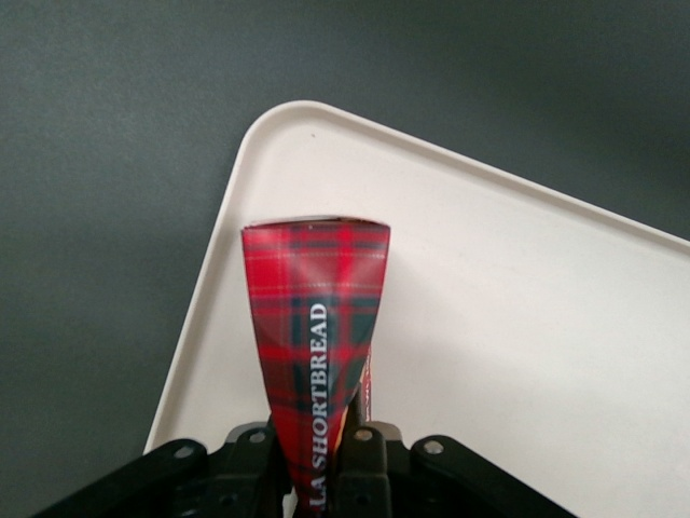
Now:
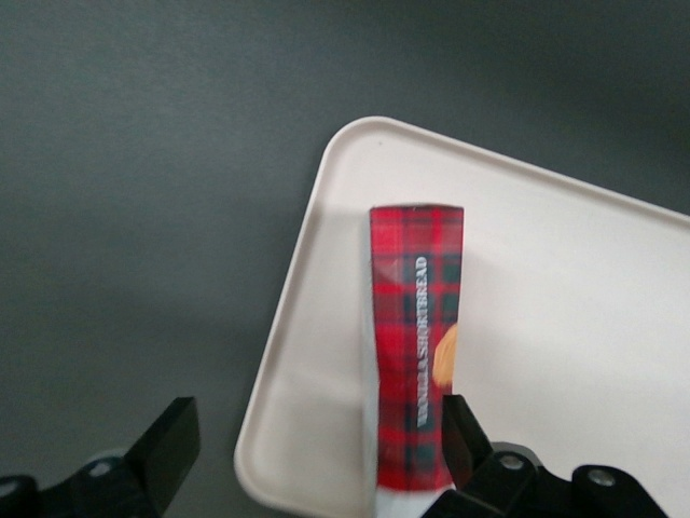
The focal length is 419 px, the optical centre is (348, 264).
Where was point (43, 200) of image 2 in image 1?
out of view
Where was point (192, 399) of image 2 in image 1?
on the gripper
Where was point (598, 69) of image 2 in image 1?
[563, 62]
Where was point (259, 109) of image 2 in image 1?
[160, 86]
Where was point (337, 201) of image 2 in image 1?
[259, 204]
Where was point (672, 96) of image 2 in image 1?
[640, 97]
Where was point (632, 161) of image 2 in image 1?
[601, 167]
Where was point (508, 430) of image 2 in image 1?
hidden
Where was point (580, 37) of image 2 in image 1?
[543, 25]
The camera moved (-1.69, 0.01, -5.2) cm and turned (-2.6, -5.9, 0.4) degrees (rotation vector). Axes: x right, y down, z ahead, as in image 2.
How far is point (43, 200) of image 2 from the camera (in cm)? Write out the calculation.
In image 1: out of view, so can't triangulate
Estimated depth ≈ 27.0 cm
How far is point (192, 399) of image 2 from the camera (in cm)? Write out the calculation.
In image 1: it moves with the camera, so can't triangulate
Estimated depth ≈ 14.5 cm
